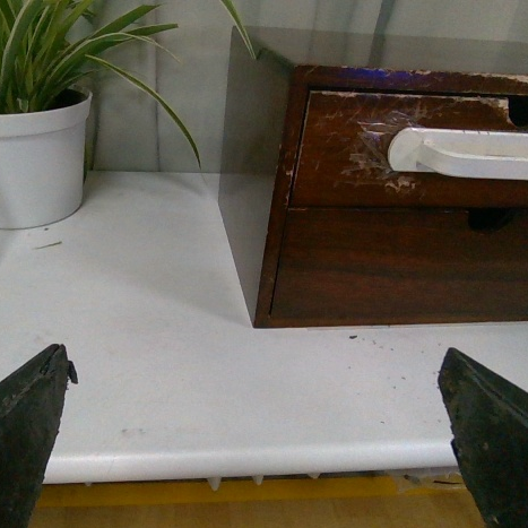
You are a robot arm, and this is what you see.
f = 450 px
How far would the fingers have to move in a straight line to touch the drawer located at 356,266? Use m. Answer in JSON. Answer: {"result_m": 0.277}
